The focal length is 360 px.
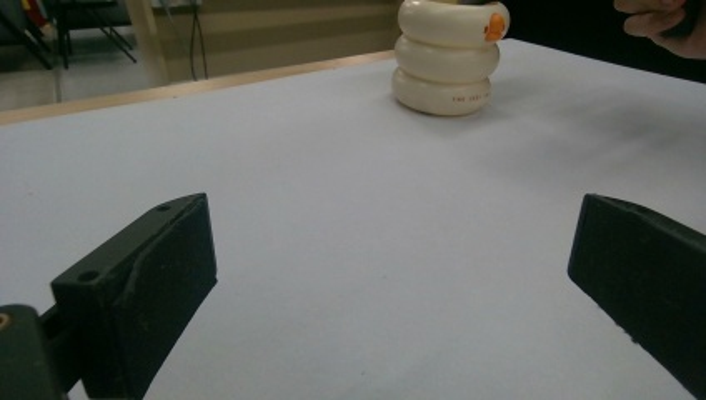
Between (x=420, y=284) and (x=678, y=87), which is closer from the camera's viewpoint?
(x=420, y=284)

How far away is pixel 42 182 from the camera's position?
0.781ft

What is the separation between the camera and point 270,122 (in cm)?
33.2

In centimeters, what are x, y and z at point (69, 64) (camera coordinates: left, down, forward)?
(206.5, -99.0, 260.5)

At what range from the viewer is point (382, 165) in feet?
0.913

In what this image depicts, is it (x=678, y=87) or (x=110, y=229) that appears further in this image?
(x=678, y=87)

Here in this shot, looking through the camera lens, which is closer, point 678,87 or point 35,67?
point 678,87

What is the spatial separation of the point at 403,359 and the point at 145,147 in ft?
0.829

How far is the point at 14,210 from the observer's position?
8.38 inches

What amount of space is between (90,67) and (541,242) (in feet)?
10.529

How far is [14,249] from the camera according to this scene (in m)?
0.188

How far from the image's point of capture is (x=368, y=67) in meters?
0.487

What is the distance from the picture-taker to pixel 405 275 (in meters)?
0.189

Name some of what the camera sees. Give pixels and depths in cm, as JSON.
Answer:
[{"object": "cup", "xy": [448, 57], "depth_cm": 32.3}]

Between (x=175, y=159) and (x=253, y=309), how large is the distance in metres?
0.158

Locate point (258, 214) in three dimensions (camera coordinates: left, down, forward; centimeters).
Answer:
(5.8, 0.8, 22.4)

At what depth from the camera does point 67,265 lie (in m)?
0.182

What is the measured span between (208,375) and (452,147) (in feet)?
0.806
